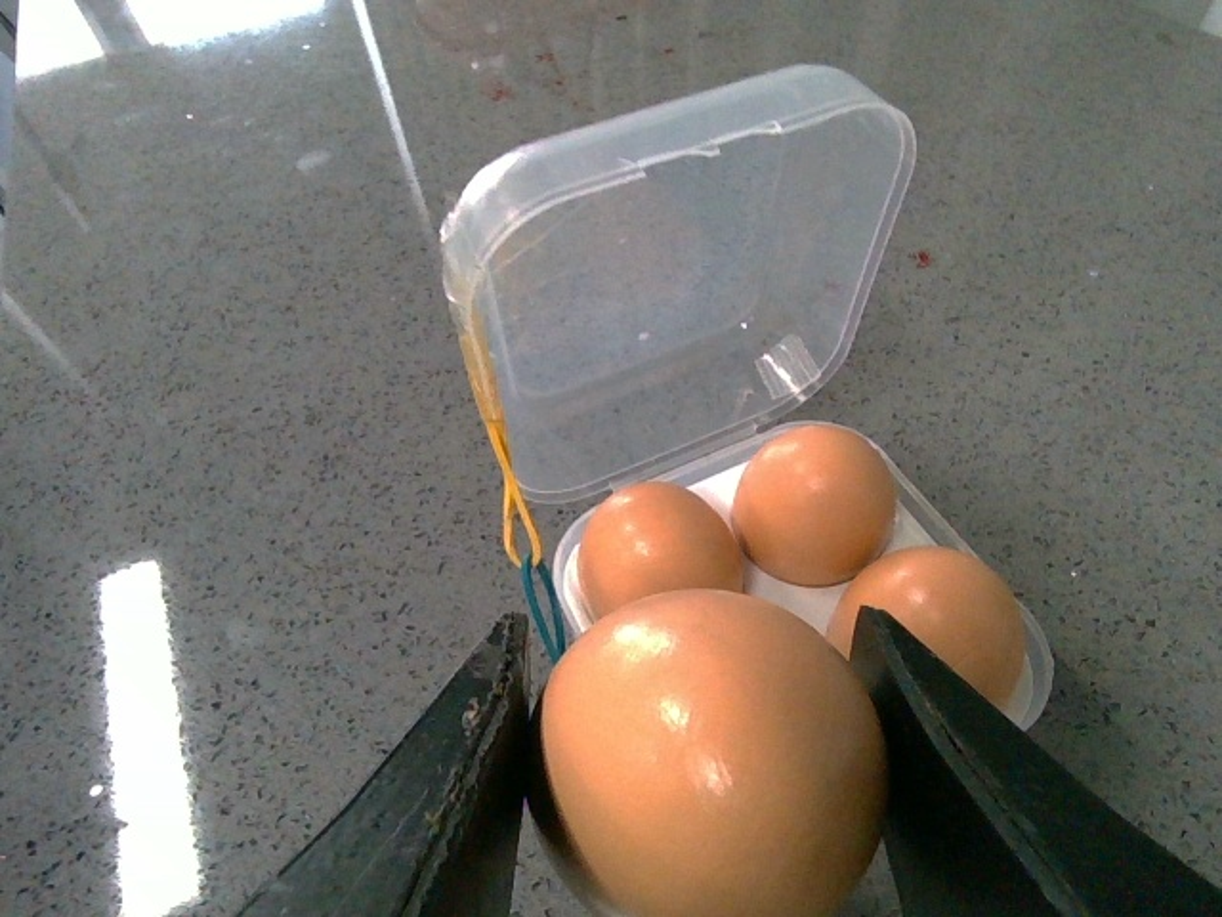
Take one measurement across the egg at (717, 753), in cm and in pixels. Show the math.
Physical span ≈ 3.7 cm
Edges: (543, 753), (884, 753)
Span in the image = 884 - 543 = 341 px
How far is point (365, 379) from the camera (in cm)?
31.0
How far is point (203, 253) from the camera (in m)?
0.379
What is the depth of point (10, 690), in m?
0.233
